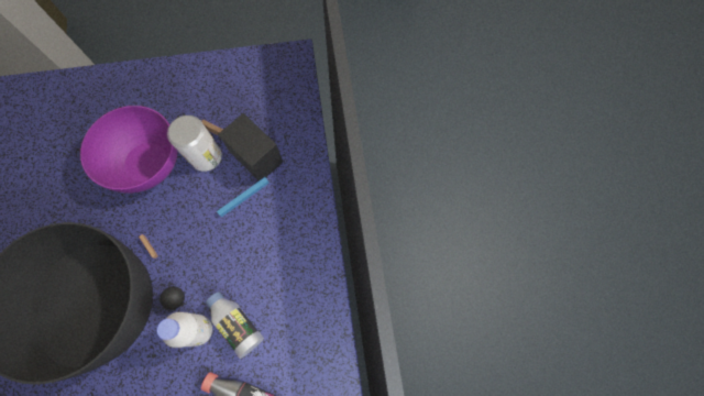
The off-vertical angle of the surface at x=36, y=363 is 10°.
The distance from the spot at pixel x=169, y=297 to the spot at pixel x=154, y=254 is 4.0 inches.
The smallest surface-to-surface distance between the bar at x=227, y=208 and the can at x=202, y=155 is 3.4 inches.
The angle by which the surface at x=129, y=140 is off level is 43°.
